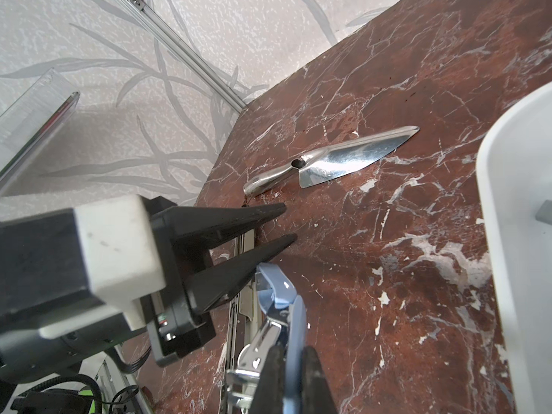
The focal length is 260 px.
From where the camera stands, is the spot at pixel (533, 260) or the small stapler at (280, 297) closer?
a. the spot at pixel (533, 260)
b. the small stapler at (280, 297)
b
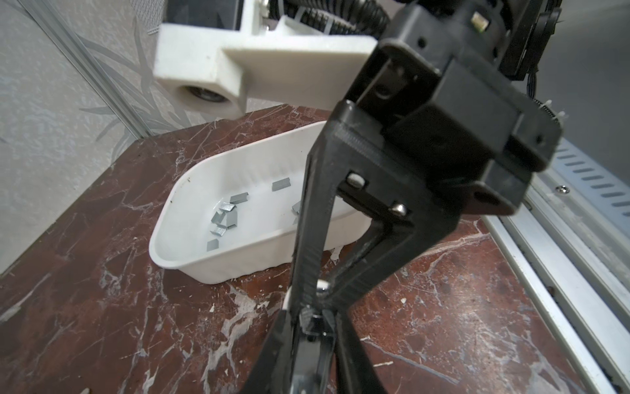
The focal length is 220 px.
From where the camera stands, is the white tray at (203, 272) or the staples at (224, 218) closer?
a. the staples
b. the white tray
b
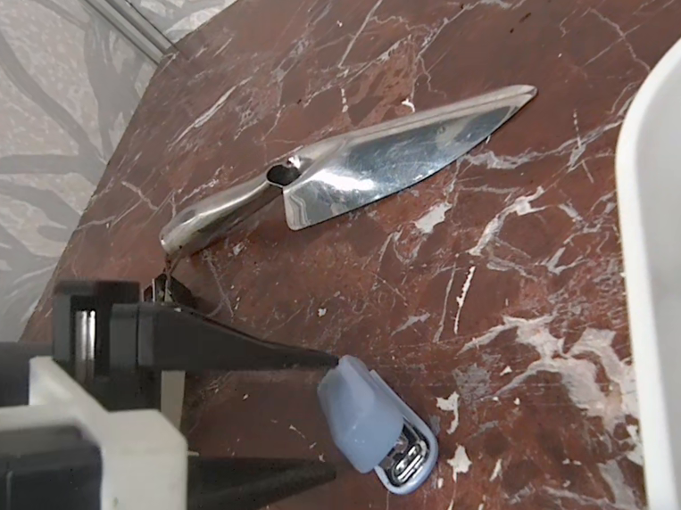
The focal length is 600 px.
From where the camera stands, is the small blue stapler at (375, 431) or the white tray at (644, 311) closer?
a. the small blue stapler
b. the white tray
b
